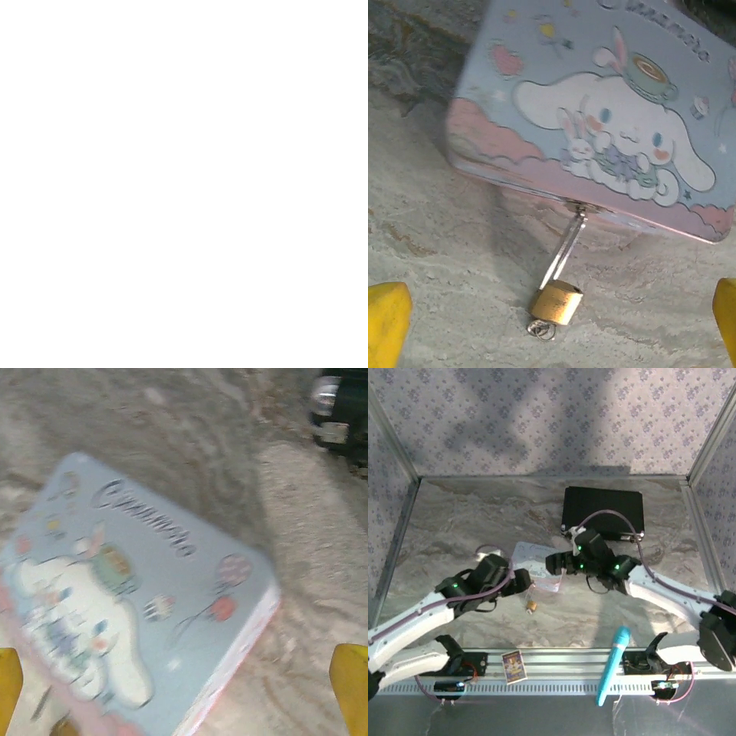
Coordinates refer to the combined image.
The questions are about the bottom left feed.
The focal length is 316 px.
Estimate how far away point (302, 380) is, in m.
0.258
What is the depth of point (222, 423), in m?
0.277
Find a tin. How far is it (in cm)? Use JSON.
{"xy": [122, 623], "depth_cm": 17.5}
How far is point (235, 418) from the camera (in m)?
0.273
